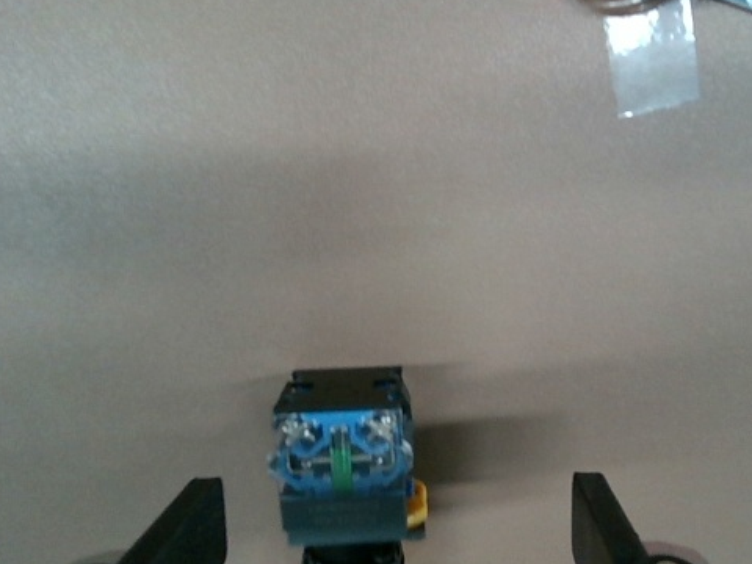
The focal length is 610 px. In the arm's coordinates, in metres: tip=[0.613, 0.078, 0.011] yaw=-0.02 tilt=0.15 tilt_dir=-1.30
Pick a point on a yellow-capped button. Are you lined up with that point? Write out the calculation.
Yellow-capped button: at (340, 466)
Where the gripper would land: (400, 490)
Error right in the picture: about -0.015 m
Error up in the picture: about 0.012 m
Picture right, in the arm's axes = (cos(yaw), sin(yaw)) = (cos(-0.02), sin(-0.02)) = (1.000, -0.020)
Picture up, in the arm's axes = (-sin(yaw), cos(yaw)) = (0.020, 1.000)
Move = error right * picture right + error up * picture up = -0.015 * (1.000, -0.020) + 0.012 * (0.020, 1.000) = (-0.015, 0.012) m
Target = tip + move = (0.613, 0.078) + (-0.015, 0.012) = (0.598, 0.090) m
Distance to move = sqrt((-0.015)^2 + 0.012^2) = 0.019 m
Lined up (within 0.02 m)? 0.019 < 0.02, so yes
